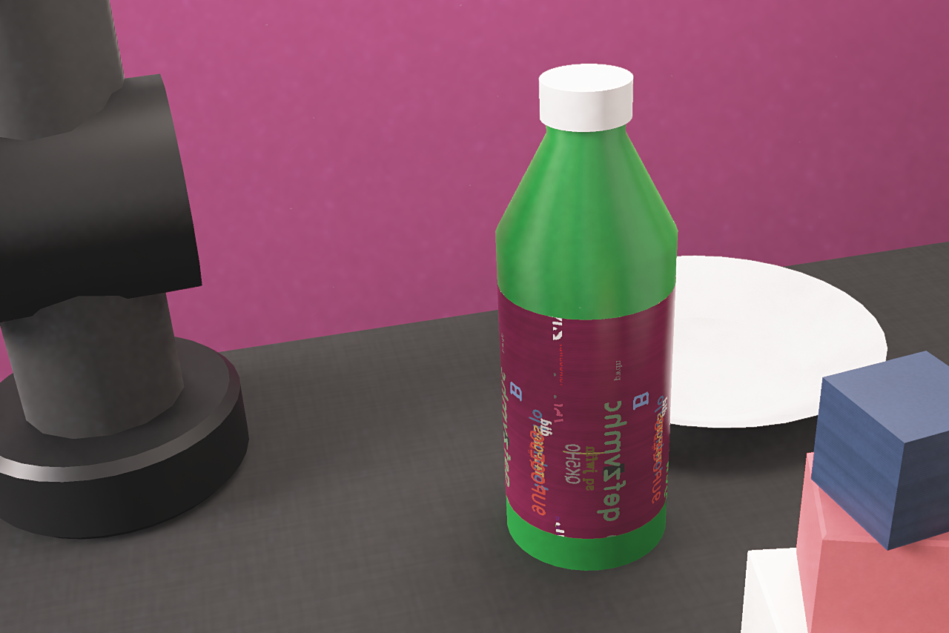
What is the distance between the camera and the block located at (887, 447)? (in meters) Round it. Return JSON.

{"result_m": 0.24}

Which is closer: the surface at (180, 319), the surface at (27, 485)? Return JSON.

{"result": "surface at (27, 485)"}

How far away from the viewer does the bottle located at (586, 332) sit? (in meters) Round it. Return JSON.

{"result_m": 0.38}

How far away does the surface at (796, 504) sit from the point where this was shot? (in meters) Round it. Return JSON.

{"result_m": 0.46}

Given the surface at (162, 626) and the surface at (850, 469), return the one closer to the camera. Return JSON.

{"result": "surface at (850, 469)"}

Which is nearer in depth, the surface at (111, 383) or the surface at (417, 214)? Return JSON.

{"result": "surface at (111, 383)"}

